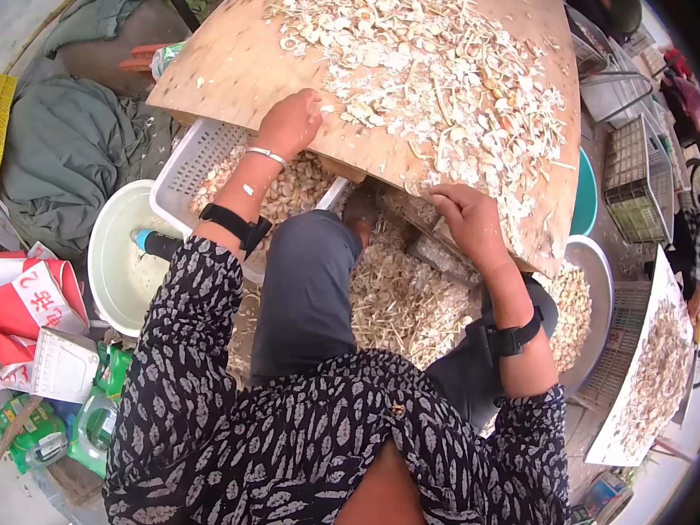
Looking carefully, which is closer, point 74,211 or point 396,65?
point 396,65

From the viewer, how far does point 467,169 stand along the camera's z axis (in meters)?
0.398

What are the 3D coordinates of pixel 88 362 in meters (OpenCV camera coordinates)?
(-0.746, 0.292, 0.489)

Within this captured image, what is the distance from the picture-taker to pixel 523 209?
40.2 centimetres

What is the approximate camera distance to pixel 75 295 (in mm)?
554

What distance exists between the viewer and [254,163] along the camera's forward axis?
0.293 m

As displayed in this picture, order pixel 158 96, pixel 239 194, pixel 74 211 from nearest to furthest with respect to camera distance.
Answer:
1. pixel 239 194
2. pixel 158 96
3. pixel 74 211

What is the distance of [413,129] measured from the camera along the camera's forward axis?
1.298 feet

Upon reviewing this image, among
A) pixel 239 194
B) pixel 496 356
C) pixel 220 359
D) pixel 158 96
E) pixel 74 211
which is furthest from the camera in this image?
pixel 74 211

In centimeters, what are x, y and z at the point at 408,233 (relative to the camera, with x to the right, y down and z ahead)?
(16.9, -8.3, 77.9)

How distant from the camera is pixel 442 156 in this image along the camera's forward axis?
1.301ft

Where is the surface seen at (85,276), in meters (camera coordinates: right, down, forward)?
(-0.958, 0.046, 0.663)

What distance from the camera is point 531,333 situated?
28.1 centimetres

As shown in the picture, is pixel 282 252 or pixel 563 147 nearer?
pixel 282 252

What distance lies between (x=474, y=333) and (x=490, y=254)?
0.383ft

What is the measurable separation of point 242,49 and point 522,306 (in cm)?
63.8

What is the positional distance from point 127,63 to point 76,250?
2.188ft

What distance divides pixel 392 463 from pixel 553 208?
48.9 centimetres

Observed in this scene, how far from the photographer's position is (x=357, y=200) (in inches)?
31.71

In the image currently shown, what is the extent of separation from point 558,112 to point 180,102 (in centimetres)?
77.1

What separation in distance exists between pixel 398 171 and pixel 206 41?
500 mm

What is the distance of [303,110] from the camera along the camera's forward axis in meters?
0.316

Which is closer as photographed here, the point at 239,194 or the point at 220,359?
the point at 220,359
